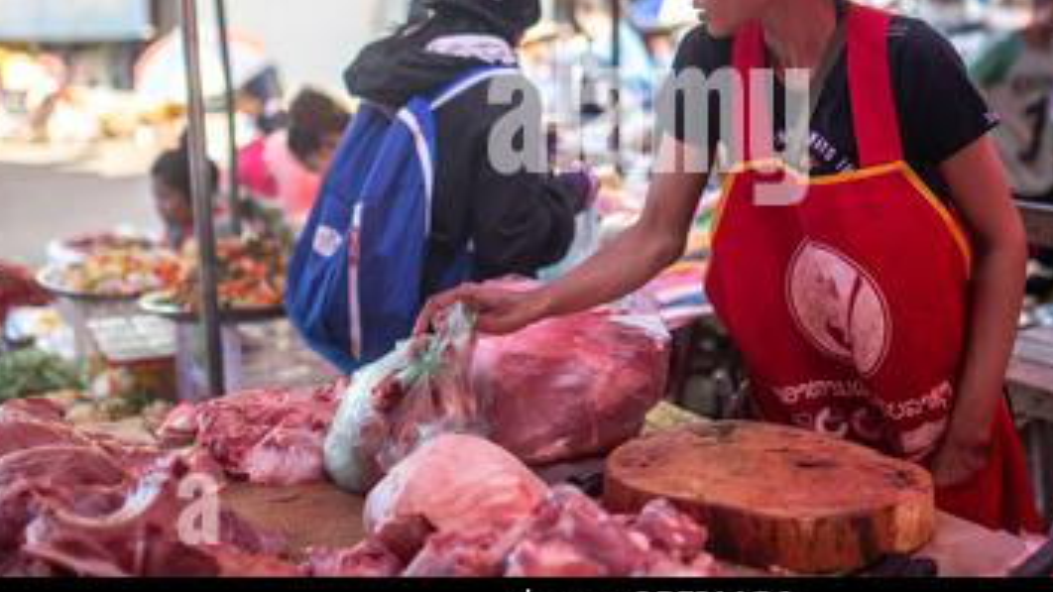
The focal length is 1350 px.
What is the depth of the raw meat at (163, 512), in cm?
162.2
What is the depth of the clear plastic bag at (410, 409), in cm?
207.2
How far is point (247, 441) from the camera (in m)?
2.268
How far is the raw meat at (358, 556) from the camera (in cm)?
167.8
